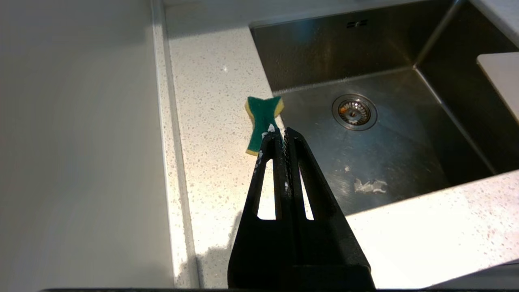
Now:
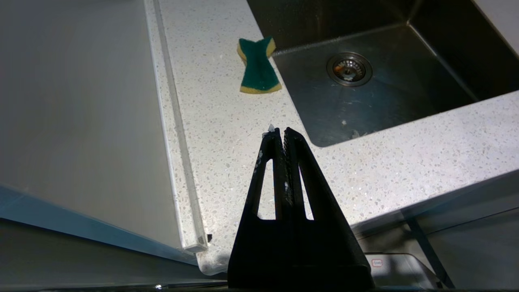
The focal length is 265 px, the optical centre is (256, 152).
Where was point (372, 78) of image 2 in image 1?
[377, 123]
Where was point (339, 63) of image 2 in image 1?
[345, 104]
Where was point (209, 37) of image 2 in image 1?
[217, 89]
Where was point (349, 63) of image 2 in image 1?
[354, 105]
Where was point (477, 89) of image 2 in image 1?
[481, 143]
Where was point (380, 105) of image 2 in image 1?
[383, 152]
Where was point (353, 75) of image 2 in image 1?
[358, 118]
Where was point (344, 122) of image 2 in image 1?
[346, 169]
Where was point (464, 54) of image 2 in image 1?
[469, 107]
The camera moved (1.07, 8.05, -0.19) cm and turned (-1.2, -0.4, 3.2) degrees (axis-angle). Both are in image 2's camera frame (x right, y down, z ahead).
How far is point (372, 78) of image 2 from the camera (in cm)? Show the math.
Same point in image 1: (377, 123)
Lens distortion: small
Corrected for the turn = (377, 123) rotated by (1.2, 0.4, -3.2) degrees = (378, 110)
Disparity in y = 110 - 78 = 32 px
Pixels from centre = 110 - 152 = -42 px
Depth = (focal length × move down - pixels from centre × move ahead) / disparity = (265 × 8.05 - (-42) × (-0.19)) / 32 = (2133.25 - 7.98) / 32 = 2125.27 / 32 = 66.4 cm
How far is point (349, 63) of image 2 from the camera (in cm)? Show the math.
Same point in image 1: (354, 105)
Lens distortion: small
Corrected for the turn = (354, 105) rotated by (1.2, 0.4, -3.2) degrees = (354, 94)
Disparity in y = 94 - 63 = 31 px
Pixels from centre = 94 - 152 = -58 px
Depth = (focal length × move down - pixels from centre × move ahead) / disparity = (265 × 8.05 - (-58) × (-0.19)) / 31 = (2133.25 - 11.02) / 31 = 2122.23 / 31 = 68.5 cm
